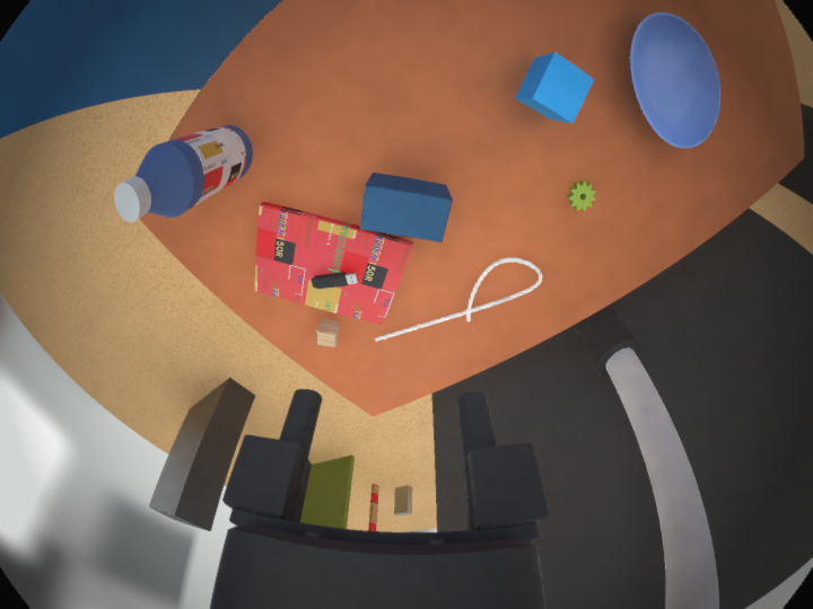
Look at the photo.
Q1. Find which of the bottle at 184,173 and the box at 405,206 is closer to the robot's fingertips.
A1. Of the bottle at 184,173 and the box at 405,206, the fingers are closer to the box.

Q2. Is the cube at 328,333 left or right of the gripper, and by how much? [cm]
A2. The lateral offset of the cube at 328,333 from the gripper fingertips is 9.4cm left.

Q3. Should the TCP slide left or right to align with the gear at 578,192?
A3. For alignment with the gear at 578,192, the direction of travel is right.

Q4. In the direction the gripper is pointing, how far off is the cube at 328,333? [cm]
A4. Counting only the direction the gripper points, the cube at 328,333 is ahead of the jaw tips by 19.9cm.

